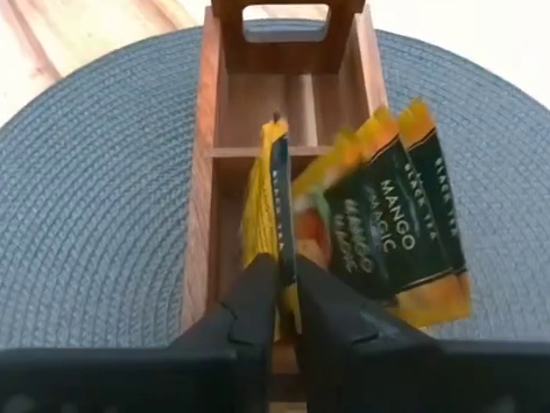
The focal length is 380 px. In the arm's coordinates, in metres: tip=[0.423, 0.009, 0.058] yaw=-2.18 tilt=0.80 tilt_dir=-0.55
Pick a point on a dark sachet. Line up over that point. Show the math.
Dark sachet: pixel (420, 139)
Going straight down, the gripper lands at: (280, 309)
Gap right in the picture ≈ 0.042 m
Gap up in the picture ≈ 0.036 m
Picture right, in the arm's axes = (cos(yaw), sin(yaw)) = (cos(-2.18), sin(-2.18)) = (-0.572, -0.820)
Picture up, in the arm's axes = (-sin(yaw), cos(yaw)) = (0.820, -0.572)
Move = gap right × picture right + gap up × picture up = 0.042 × (-0.572, -0.820) + 0.036 × (0.820, -0.572) = (0.005, -0.055) m
Target = tip + move = (0.423, 0.009) + (0.005, -0.055) = (0.428, -0.046) m
Distance to move = √(0.005² + (-0.055)²) = 0.055 m
Lined up to begin with (within 0.02 m)? 0.055 ≥ 0.02, so no
